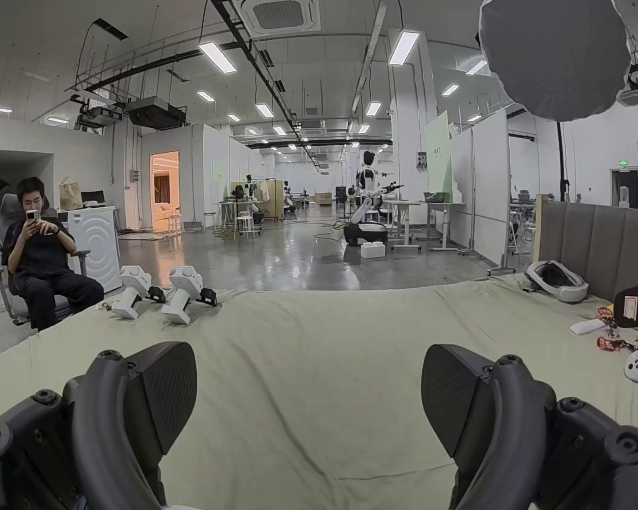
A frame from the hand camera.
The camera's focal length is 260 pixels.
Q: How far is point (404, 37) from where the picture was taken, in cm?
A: Around 305.5 cm
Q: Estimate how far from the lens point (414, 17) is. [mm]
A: Around 3871 mm
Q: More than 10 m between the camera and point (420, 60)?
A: No
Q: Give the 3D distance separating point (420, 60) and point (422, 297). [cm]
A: Around 678.9 cm
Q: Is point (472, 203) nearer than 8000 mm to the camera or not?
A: Yes
